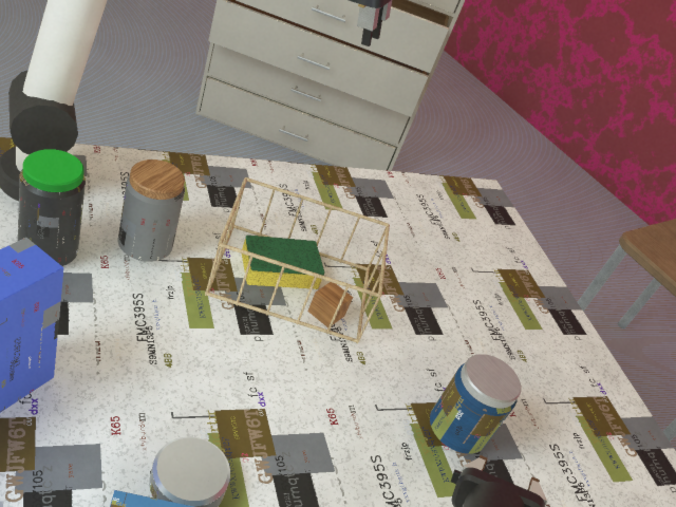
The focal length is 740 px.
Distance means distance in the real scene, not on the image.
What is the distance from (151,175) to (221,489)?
430mm

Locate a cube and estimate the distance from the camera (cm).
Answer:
[329,303], 105.1 cm

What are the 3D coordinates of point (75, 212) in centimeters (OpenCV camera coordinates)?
(-34.0, -5.3, 94.8)

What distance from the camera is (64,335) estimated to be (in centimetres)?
91.9

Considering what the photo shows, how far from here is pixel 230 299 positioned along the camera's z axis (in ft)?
3.429

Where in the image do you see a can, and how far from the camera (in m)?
(190, 473), 0.794 m

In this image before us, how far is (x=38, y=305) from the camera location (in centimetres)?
75.6

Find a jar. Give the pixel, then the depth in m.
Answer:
(475, 404), 0.916 m

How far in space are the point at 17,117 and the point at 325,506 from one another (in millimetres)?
638

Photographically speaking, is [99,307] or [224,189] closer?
[99,307]

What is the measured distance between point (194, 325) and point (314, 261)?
215 mm

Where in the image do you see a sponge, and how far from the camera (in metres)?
(284,254), 1.106 metres

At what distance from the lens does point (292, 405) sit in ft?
3.113

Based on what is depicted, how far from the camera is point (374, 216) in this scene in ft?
4.302

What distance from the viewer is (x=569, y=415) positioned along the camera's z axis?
1.090m

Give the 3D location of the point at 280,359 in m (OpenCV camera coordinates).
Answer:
(-0.078, 0.143, 0.999)

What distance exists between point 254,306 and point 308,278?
0.329 ft

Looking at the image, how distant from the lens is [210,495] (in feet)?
2.566

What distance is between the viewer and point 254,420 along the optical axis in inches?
35.93
